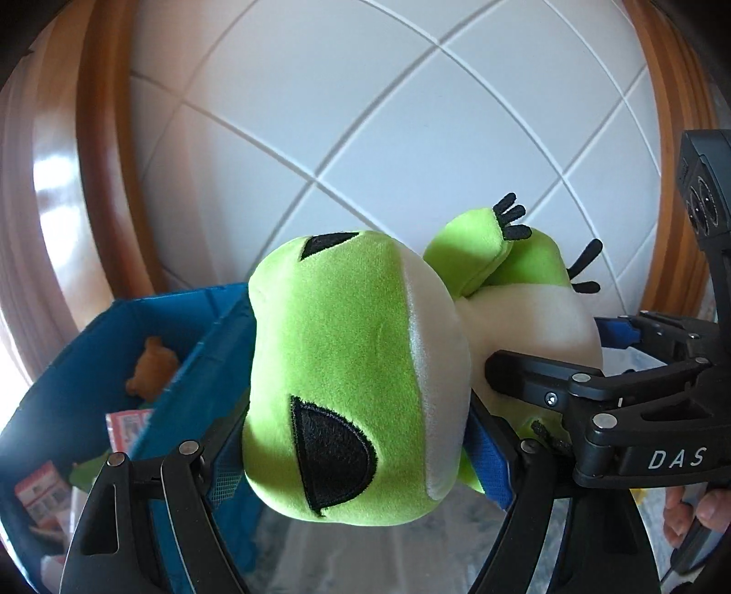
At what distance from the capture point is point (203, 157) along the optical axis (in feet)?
1.661

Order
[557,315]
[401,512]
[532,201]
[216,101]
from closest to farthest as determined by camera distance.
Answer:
[401,512]
[557,315]
[216,101]
[532,201]

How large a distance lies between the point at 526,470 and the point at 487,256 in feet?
0.318

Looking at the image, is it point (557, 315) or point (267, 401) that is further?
point (557, 315)

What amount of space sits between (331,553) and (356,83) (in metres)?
0.842

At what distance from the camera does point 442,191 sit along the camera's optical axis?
0.556m

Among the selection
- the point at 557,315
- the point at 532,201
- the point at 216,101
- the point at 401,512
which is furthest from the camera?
the point at 532,201

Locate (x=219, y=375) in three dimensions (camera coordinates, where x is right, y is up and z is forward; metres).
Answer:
(-0.153, -0.069, 0.273)

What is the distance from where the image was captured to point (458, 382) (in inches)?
3.47

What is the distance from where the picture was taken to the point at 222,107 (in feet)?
1.475

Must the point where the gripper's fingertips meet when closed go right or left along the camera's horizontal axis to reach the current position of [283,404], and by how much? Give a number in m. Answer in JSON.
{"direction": "left", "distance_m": 0.022}

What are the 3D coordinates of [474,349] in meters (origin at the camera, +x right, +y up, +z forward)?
(0.049, -0.016, 0.114)

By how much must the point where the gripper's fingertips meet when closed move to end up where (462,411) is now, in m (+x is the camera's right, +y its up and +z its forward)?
(0.035, 0.001, -0.044)

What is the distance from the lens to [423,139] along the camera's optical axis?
50.0cm

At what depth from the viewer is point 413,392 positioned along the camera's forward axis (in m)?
0.077

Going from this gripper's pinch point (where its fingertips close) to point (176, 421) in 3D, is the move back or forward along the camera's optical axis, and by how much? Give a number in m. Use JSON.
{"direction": "forward", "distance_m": 0.069}

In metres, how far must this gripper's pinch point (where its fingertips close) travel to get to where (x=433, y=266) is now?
0.072

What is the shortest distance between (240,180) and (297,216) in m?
0.162

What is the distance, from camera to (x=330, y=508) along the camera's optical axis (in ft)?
0.241

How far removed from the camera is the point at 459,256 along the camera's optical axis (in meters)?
0.134

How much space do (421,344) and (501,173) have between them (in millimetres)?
627

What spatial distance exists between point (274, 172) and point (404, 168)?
279 mm

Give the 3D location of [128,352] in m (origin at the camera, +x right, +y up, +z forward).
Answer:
(-0.522, -0.091, 0.468)

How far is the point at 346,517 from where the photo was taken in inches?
2.92

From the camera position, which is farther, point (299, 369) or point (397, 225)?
point (397, 225)

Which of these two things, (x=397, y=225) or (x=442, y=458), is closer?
(x=442, y=458)

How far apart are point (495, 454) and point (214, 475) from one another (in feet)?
0.269
